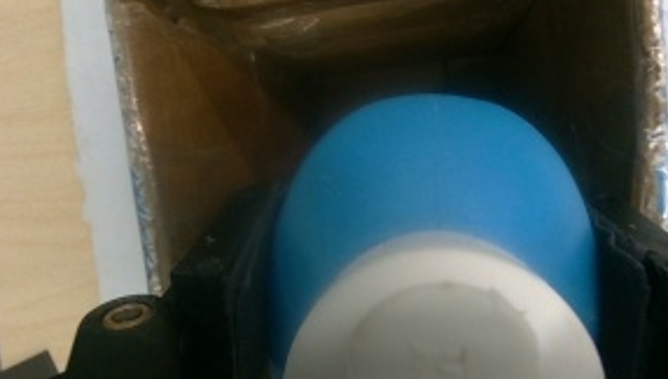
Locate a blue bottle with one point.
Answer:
(435, 207)

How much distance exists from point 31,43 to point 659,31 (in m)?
0.33

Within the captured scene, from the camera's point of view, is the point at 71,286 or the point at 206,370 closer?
the point at 206,370

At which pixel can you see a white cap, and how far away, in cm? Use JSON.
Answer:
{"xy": [444, 359], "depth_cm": 5.4}

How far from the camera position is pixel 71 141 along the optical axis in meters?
0.31

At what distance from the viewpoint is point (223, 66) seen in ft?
0.48

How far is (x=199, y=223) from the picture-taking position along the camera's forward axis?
0.12 m

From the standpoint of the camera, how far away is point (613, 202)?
0.08 m

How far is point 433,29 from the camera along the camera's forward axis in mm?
178

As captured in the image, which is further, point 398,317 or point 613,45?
point 613,45

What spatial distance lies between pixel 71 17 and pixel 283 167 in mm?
191

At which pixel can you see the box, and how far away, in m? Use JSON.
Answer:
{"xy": [225, 122], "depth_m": 0.144}

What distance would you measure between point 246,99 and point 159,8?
4.7 centimetres

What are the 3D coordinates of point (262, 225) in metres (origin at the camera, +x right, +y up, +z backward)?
(-0.012, -0.006, -0.088)

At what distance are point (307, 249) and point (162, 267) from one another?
0.04m

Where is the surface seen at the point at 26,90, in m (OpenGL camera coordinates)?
(-0.183, 0.059, -0.314)

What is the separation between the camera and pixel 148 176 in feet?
0.35

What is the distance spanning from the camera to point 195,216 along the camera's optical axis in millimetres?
123

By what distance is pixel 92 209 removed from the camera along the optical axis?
301 mm

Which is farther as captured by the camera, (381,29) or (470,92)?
(470,92)
